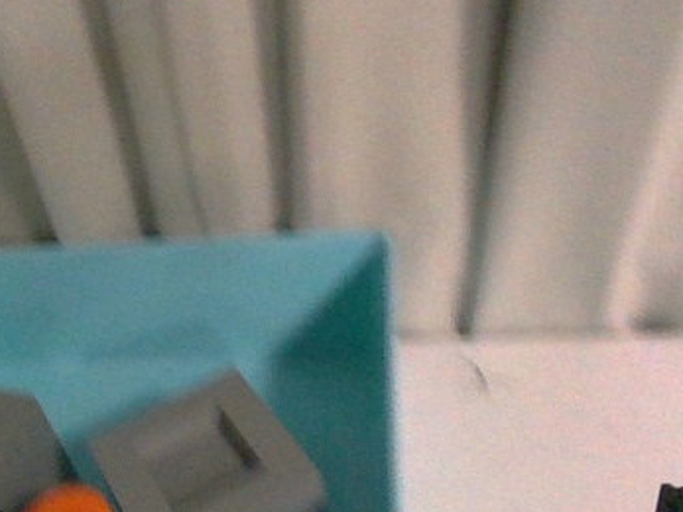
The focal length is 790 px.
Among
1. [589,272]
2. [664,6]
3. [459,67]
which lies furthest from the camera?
[589,272]

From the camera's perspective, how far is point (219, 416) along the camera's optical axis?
16.09 inches

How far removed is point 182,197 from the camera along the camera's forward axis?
46.5 centimetres

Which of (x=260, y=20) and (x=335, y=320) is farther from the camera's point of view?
(x=335, y=320)

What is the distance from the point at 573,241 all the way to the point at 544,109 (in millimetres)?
92

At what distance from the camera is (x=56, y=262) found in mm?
480

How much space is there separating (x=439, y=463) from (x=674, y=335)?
0.626 feet

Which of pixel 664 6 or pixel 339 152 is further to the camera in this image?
pixel 339 152

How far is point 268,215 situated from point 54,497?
20.3cm

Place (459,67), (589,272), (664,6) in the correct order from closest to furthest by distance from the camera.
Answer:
(664,6), (459,67), (589,272)

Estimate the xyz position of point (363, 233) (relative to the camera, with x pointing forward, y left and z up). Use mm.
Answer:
(466, -11, 12)

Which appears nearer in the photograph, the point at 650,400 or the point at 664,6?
the point at 664,6

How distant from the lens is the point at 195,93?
16.31 inches

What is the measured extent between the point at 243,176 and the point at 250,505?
0.610 feet

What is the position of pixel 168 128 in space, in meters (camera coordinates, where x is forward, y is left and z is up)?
(0.434, 0.096, 0.070)

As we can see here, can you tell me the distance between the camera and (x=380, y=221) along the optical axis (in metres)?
0.47

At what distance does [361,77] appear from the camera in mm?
407

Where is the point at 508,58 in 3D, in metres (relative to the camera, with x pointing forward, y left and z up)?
(0.411, -0.081, 0.096)

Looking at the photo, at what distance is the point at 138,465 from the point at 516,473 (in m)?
0.22

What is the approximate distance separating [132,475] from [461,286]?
0.789 feet

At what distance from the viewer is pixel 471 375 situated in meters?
0.53

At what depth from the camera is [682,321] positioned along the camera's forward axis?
21.00 inches

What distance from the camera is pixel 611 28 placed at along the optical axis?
1.241 feet
